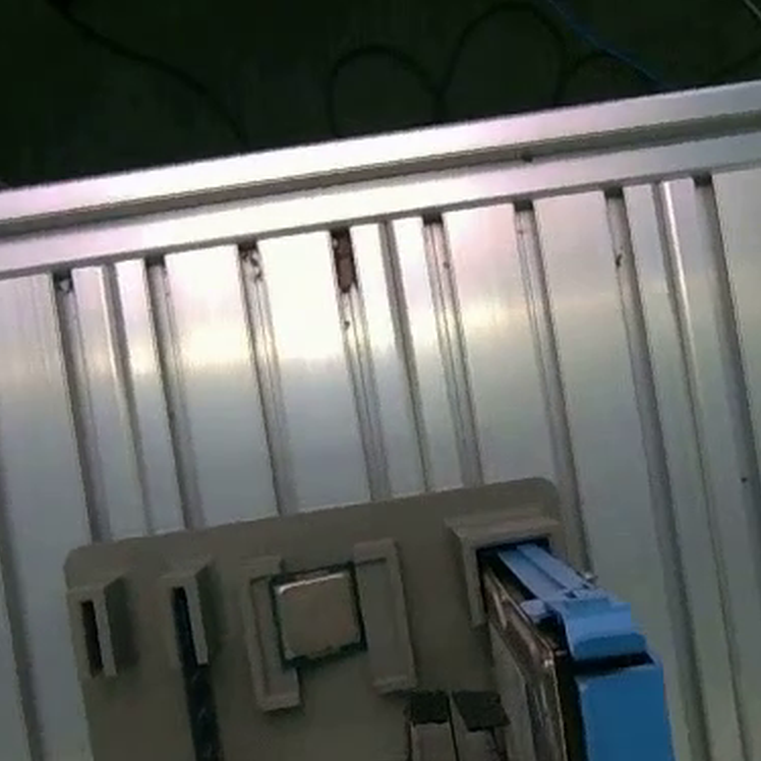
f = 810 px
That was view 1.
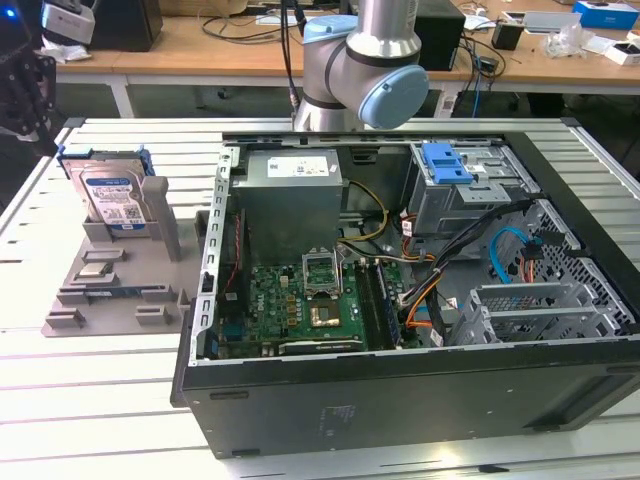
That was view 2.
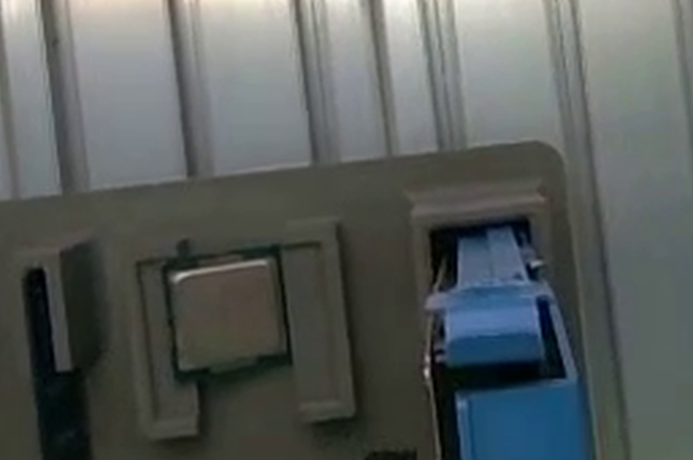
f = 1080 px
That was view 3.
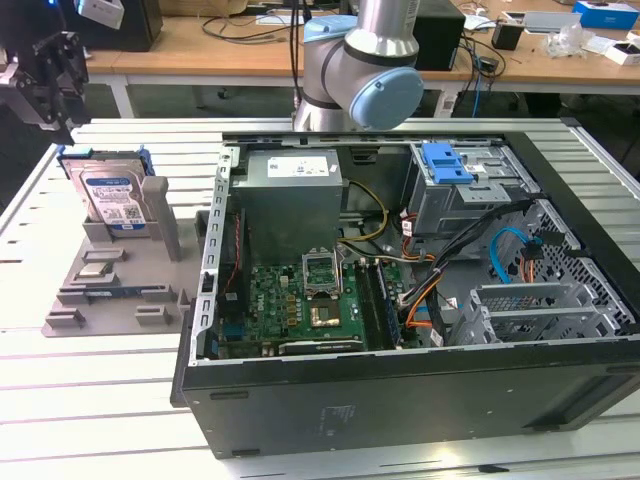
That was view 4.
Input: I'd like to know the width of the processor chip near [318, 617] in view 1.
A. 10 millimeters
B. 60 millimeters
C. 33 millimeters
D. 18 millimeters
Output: C.
